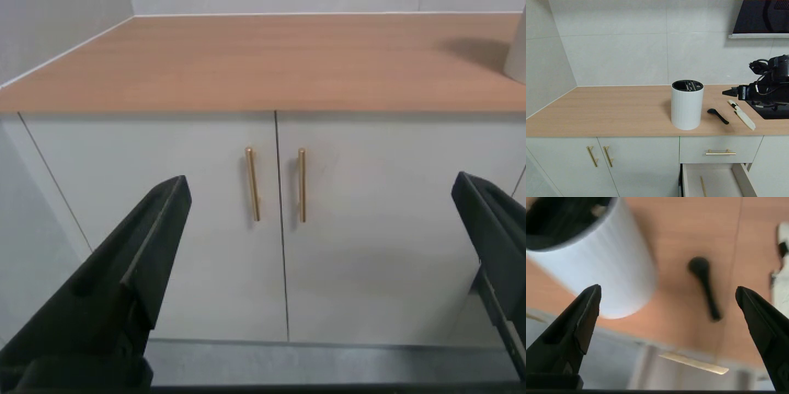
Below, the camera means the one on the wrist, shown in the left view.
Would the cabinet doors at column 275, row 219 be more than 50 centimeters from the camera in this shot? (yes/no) yes
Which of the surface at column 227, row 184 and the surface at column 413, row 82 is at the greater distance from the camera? the surface at column 227, row 184
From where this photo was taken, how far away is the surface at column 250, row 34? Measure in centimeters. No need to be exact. 83 centimeters
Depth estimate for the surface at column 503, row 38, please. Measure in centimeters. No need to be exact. 71 centimeters
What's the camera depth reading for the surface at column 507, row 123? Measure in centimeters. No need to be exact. 49 centimeters
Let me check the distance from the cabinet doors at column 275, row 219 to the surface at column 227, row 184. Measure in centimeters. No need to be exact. 11 centimeters
